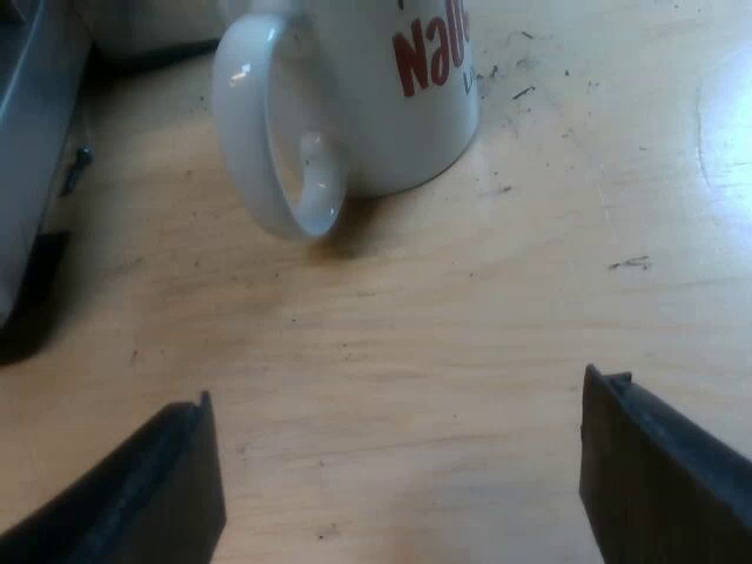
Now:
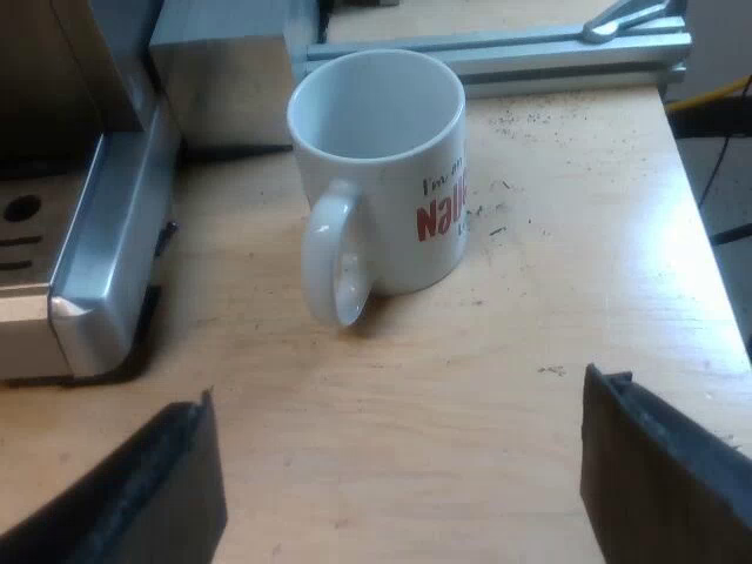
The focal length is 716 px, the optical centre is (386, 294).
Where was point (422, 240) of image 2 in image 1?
[409, 95]
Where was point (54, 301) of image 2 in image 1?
out of view
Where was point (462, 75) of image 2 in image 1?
out of view
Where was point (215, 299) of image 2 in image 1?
[141, 235]
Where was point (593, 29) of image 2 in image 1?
out of view
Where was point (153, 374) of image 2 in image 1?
[57, 344]
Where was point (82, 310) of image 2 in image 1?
out of view
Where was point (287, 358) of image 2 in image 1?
[239, 300]
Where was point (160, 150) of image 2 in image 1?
[51, 50]
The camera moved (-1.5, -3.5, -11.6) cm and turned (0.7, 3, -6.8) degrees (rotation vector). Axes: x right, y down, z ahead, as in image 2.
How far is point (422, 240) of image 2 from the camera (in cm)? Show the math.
In image 1: (409, 95)
Lens distortion: small
Corrected for the turn = (409, 95) rotated by (-0.7, -3, 6.8) degrees = (394, 106)
Shift in y = 106 - 240 = -134 px
Pixels from centre = 106 - 294 = -188 px
Depth = (focal length * move down - pixels from centre * move ahead) / shift = (716 * (-3.5) - (-188) * (-11.6)) / (-134) = (-2506 - 2180.8) / (-134) = -4686.8 / (-134) = 35.0 cm
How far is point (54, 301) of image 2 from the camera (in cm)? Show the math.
In image 1: out of view, so can't triangulate
Estimated depth: about 33.6 cm
